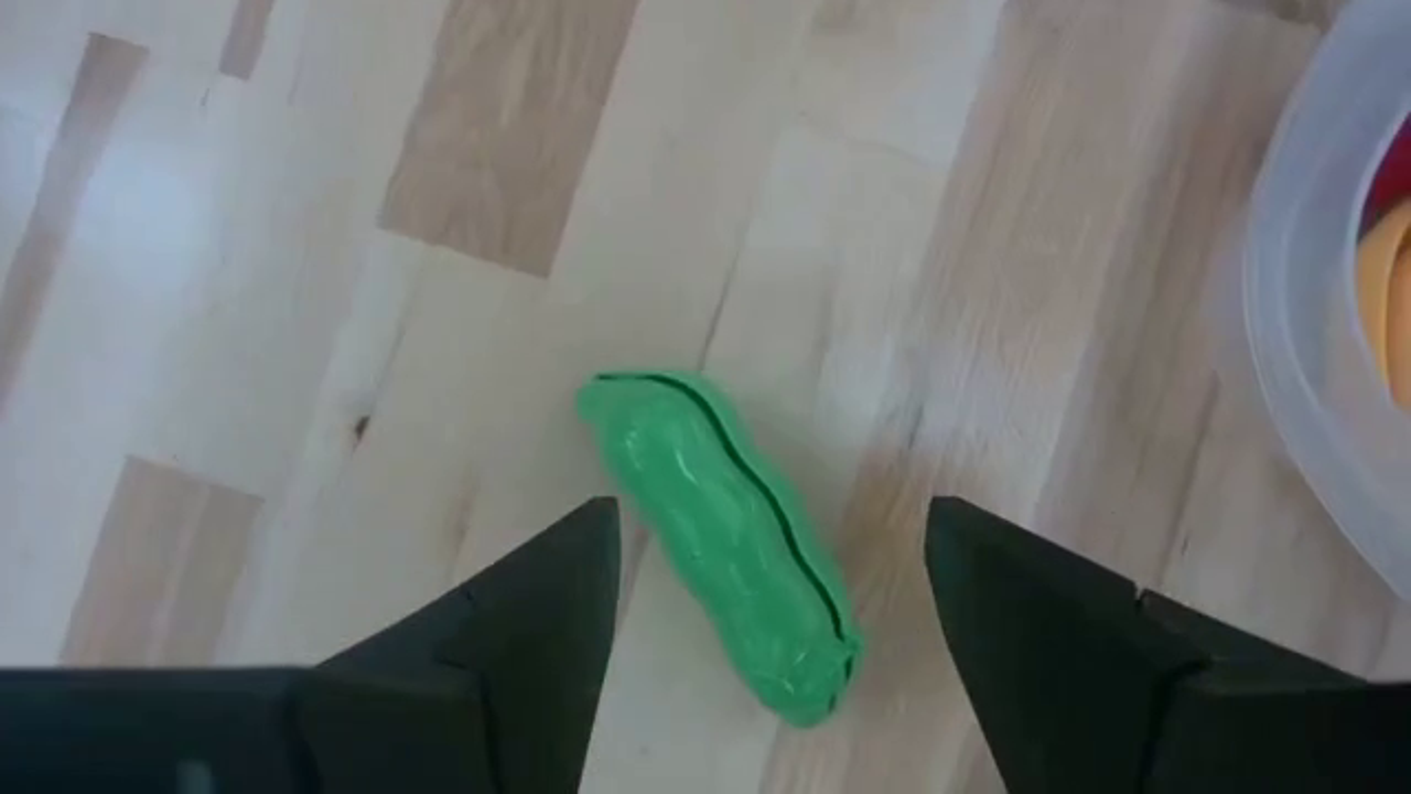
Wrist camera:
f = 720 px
distance from camera to the lumpy green toy pea pod at pixel (717,541)? Report lengths in inches.
Roughly 5.9 inches.

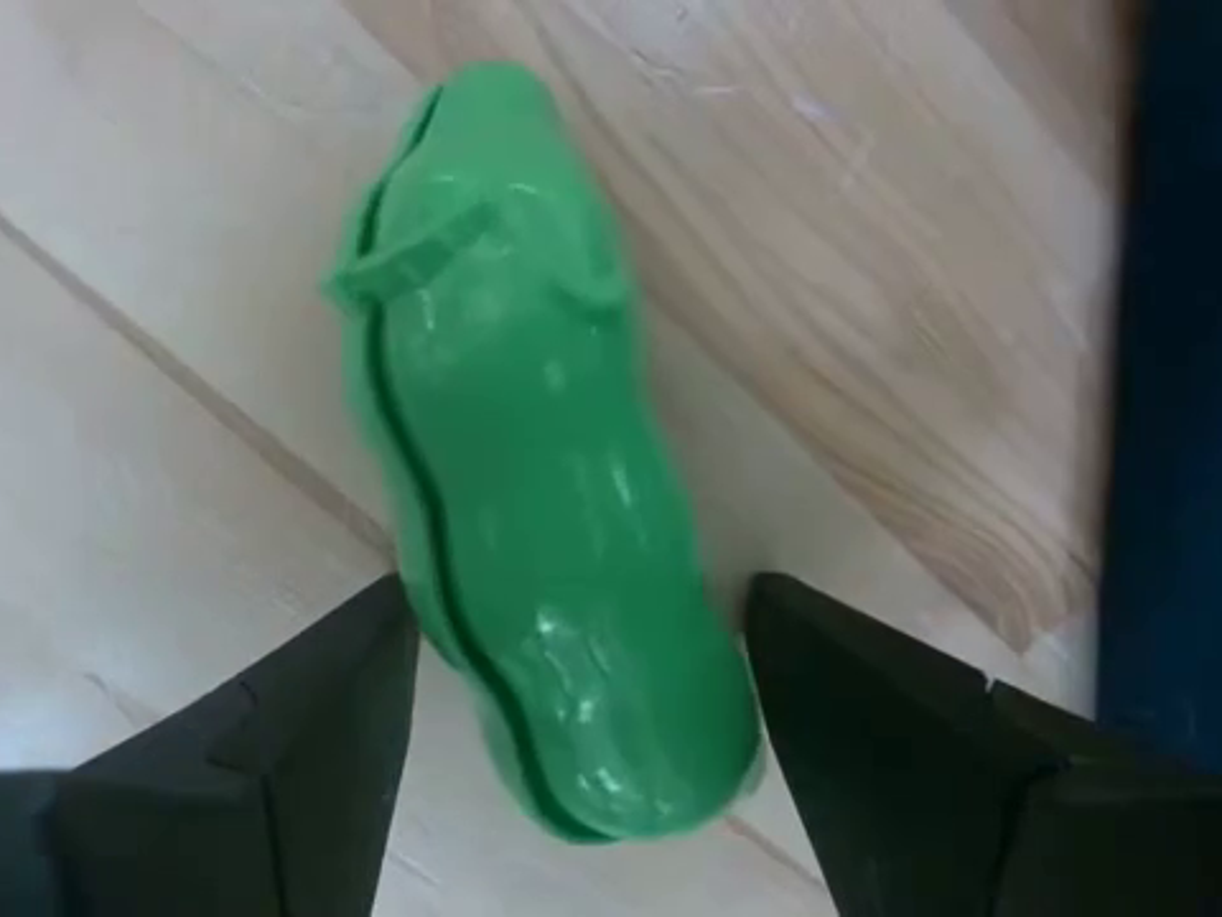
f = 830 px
distance from camera to the green pepper at pixel (540,510)? Report lengths in inches.
Roughly 3.4 inches.

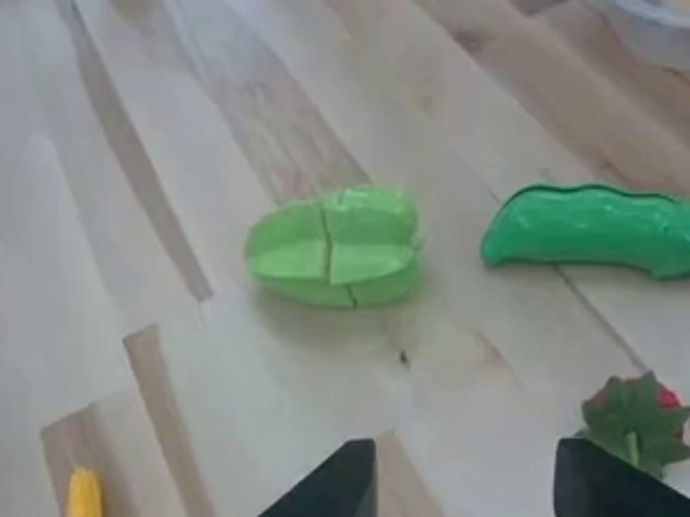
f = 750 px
distance from camera to the loose star fruit at pixel (333,245)? Report lengths in inches.
Roughly 11.6 inches.

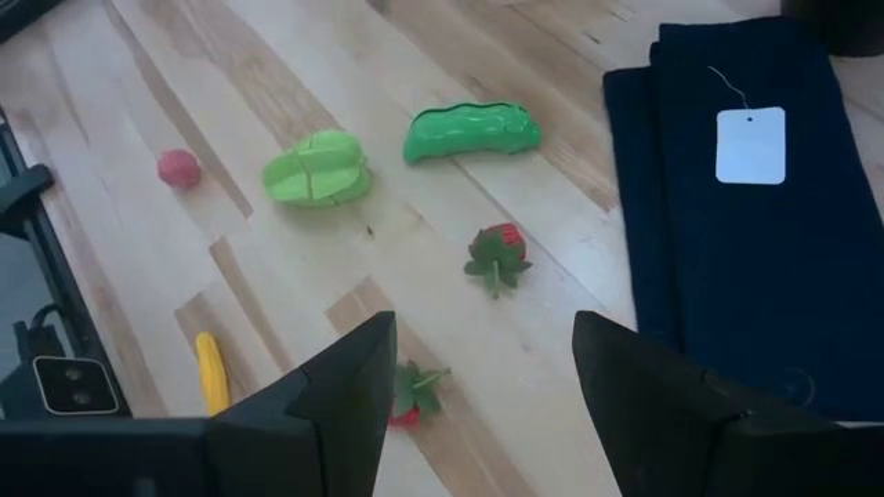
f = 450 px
distance from camera to the yellow banana at pixel (210,372)? Report lengths in inches.
Roughly 11.2 inches.

